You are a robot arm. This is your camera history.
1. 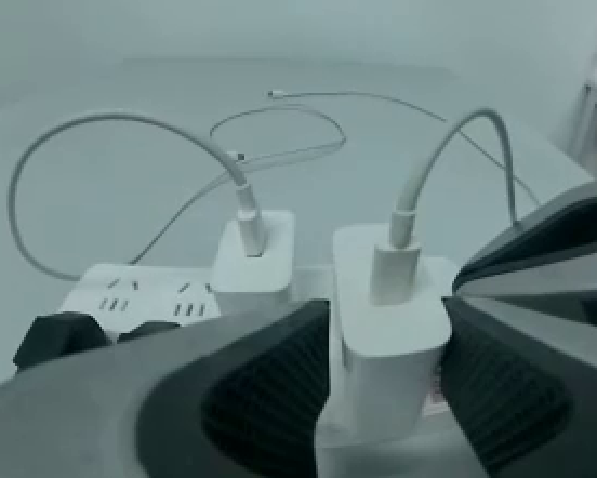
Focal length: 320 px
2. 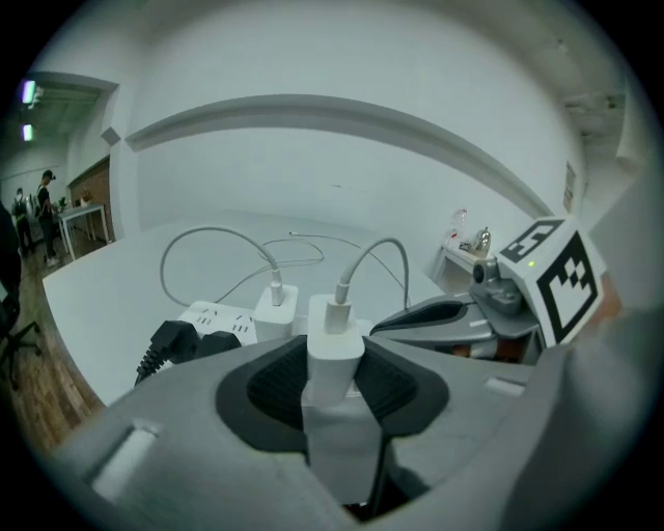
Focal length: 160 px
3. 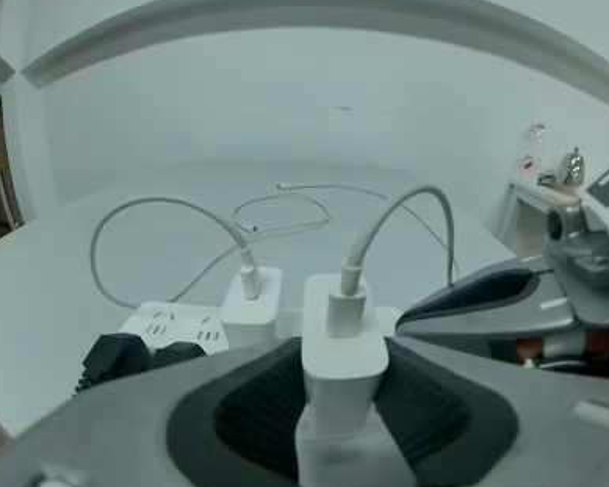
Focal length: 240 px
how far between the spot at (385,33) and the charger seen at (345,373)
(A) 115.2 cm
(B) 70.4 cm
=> (A)
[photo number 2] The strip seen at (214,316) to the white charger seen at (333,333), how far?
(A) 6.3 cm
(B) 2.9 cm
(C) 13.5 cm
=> (C)
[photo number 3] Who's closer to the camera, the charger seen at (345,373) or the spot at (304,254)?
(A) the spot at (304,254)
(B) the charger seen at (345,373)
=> (B)
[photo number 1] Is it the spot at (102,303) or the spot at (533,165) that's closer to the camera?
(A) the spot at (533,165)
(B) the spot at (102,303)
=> (B)
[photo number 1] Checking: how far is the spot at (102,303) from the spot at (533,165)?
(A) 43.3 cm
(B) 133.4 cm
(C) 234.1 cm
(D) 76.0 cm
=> (A)
